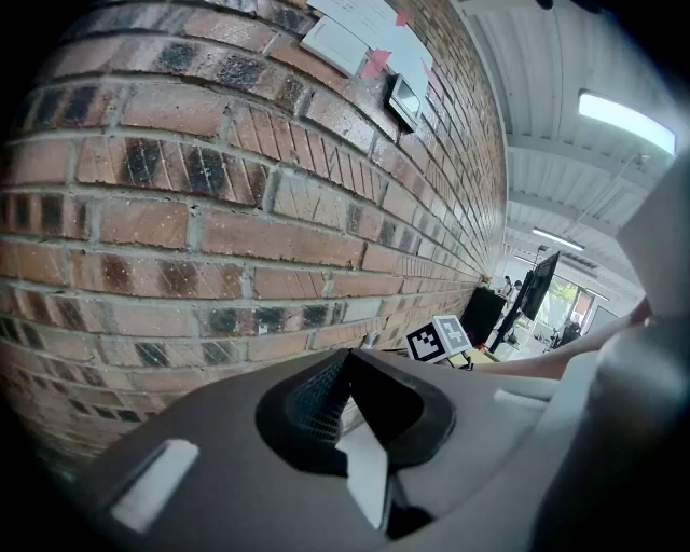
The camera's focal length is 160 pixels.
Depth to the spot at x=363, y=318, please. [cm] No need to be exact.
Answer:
38 cm
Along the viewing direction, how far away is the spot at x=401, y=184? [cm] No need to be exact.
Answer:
29 cm
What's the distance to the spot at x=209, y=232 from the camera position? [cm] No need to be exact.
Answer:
14 cm
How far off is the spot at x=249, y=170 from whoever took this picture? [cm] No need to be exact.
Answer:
14 cm
